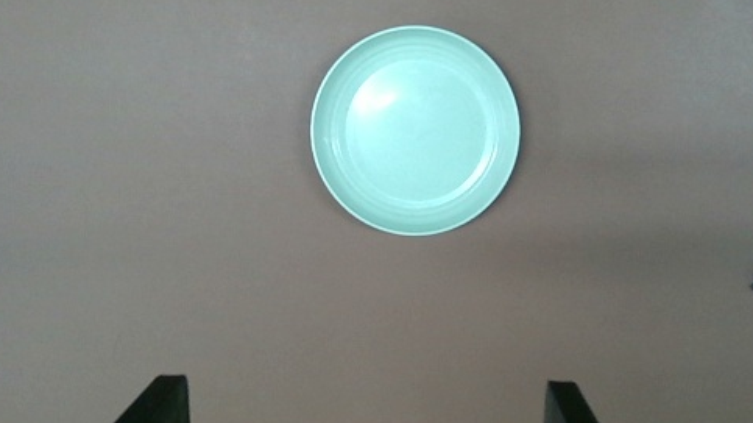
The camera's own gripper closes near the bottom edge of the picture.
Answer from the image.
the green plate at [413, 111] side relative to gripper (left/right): Right
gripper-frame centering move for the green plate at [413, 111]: Right by 16 mm, then up by 92 mm
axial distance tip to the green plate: 438 mm
